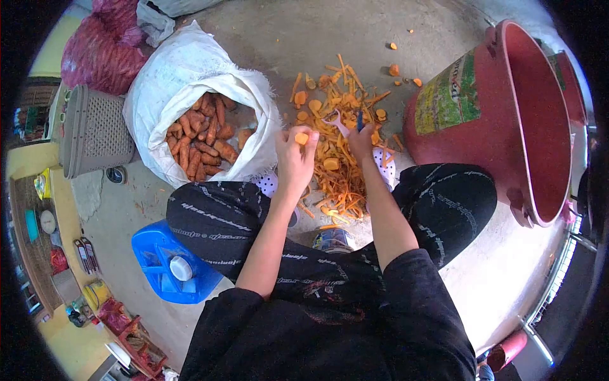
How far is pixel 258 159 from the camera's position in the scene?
24.62 inches

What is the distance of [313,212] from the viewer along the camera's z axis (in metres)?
0.718

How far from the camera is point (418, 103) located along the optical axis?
0.478 metres

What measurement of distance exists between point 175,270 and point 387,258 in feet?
1.694

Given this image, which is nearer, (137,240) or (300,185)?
(300,185)

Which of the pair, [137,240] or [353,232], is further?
[353,232]

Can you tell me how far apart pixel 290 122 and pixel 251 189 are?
0.291m

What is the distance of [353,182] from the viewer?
66.9 centimetres

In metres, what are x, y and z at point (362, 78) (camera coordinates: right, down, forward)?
(0.210, -0.415, 0.611)

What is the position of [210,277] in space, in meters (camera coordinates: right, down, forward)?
(-0.270, 0.243, 0.465)

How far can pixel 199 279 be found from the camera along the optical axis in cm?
45.0

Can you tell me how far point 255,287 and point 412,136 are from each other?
0.634 meters

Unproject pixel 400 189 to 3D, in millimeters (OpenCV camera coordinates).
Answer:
(255, -4, 484)

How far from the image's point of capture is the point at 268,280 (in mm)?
323

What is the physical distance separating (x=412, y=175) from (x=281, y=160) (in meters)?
0.343

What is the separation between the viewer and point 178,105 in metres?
0.452

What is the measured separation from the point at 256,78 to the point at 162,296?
812 mm

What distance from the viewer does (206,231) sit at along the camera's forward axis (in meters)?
0.301

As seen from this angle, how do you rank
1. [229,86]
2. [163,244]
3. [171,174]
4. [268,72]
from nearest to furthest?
[163,244] < [229,86] < [171,174] < [268,72]

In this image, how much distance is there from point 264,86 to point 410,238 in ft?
2.046

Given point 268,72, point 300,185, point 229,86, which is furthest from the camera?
point 268,72

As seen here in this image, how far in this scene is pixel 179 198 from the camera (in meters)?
0.287
